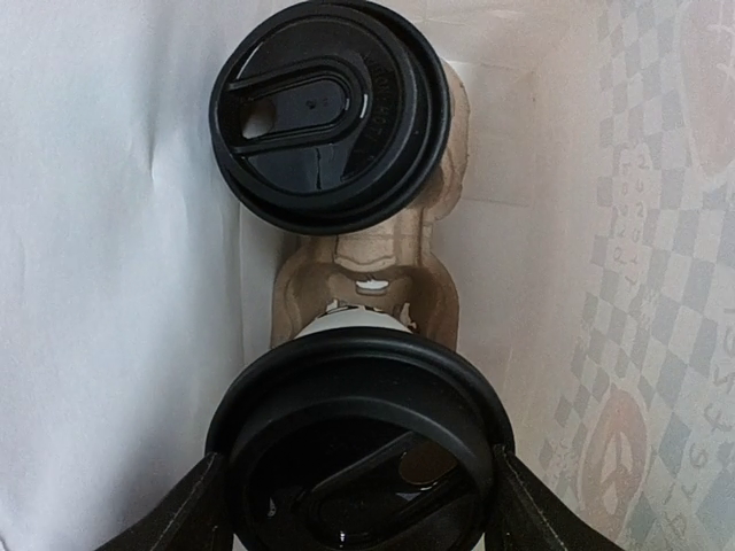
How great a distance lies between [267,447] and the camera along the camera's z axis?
8.0cm

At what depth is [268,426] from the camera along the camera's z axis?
0.080 meters

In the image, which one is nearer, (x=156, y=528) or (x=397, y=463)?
(x=156, y=528)

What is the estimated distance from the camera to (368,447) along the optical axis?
3.33 inches

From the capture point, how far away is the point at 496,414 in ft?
0.321

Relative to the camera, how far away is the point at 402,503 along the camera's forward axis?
8.7 cm

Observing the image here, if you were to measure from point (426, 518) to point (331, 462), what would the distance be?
0.029m

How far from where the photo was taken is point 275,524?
8.6cm

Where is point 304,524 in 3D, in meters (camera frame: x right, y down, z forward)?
(-0.013, 0.064, 0.087)

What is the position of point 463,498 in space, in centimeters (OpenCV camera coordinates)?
(2.5, 5.3, 8.1)

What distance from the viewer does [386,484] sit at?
8.7cm

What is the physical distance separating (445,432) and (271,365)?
0.043m

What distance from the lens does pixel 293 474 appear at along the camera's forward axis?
85 millimetres

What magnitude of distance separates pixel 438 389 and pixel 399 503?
3.2cm

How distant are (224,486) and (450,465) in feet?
0.179

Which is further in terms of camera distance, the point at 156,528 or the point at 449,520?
the point at 449,520

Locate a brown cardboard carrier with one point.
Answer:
(368, 270)
